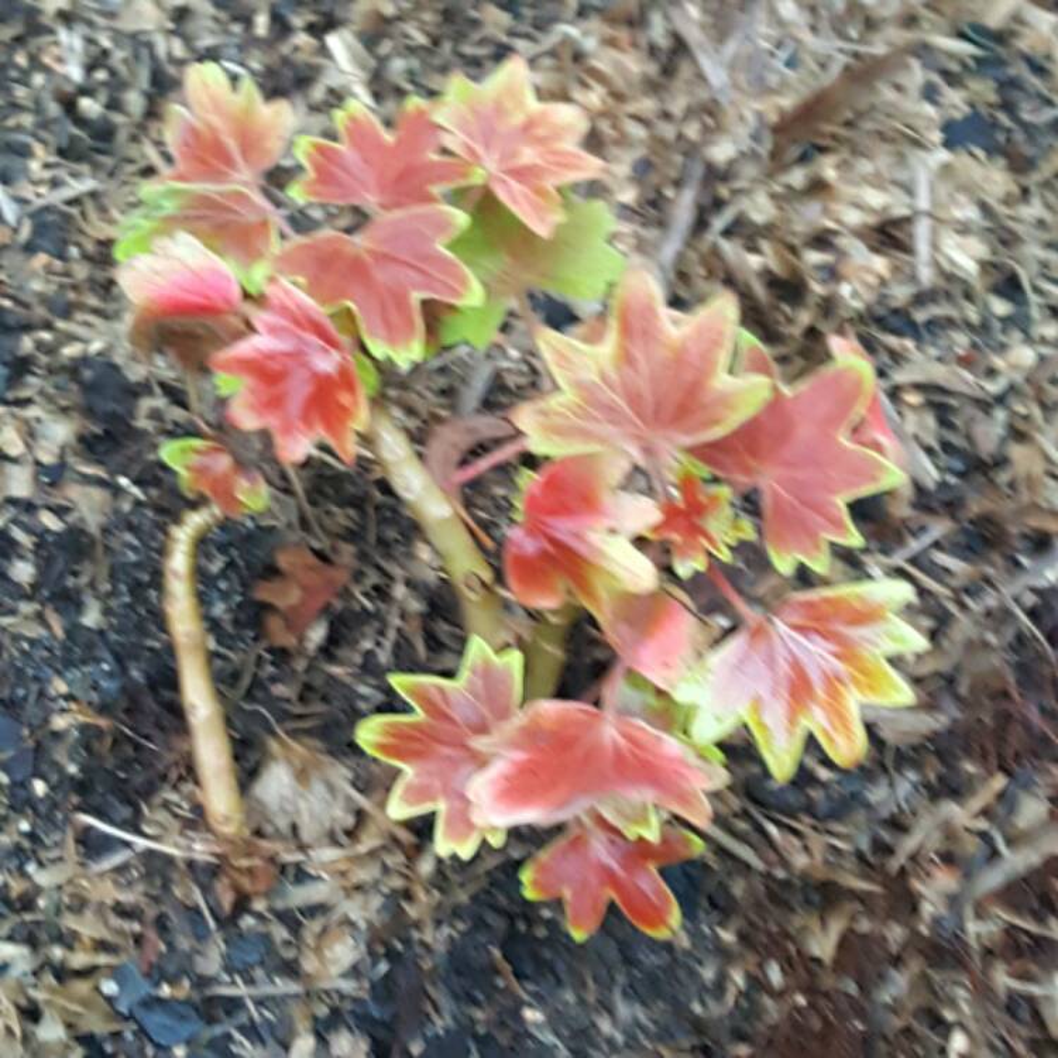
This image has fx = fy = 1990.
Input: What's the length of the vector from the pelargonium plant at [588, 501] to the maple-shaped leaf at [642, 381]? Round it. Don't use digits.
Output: three centimetres
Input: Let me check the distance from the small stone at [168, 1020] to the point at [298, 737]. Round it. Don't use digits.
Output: eight centimetres
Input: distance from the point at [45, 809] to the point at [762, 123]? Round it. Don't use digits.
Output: twenty-six centimetres
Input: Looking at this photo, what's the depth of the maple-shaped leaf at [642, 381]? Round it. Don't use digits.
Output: forty centimetres
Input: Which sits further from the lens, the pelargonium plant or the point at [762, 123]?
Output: the point at [762, 123]
